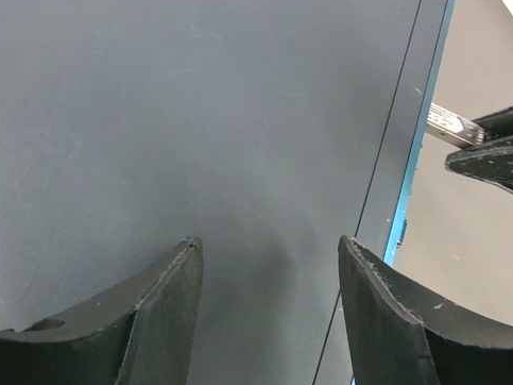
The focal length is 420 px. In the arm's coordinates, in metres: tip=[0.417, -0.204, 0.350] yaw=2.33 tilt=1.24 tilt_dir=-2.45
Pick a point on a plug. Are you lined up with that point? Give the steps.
Plug: at (452, 129)
Going straight down, the gripper lands at: (258, 259)
Error right in the image ≈ 0.103 m
Error up in the image ≈ 0.075 m
Image right, in the arm's axes = (cos(yaw), sin(yaw)) = (cos(2.33), sin(2.33)) = (-0.688, 0.725)
Image up, in the arm's axes = (-sin(yaw), cos(yaw)) = (-0.725, -0.688)
Move = error right × image right + error up × image up = 0.103 × (-0.688, 0.725) + 0.075 × (-0.725, -0.688) = (-0.125, 0.023) m
Goal = tip + move = (0.417, -0.204) + (-0.125, 0.023) = (0.292, -0.181) m
Length of the move = √((-0.125)² + 0.023²) = 0.127 m
Lined up (within 0.02 m)? 0.127 ≥ 0.02, so no
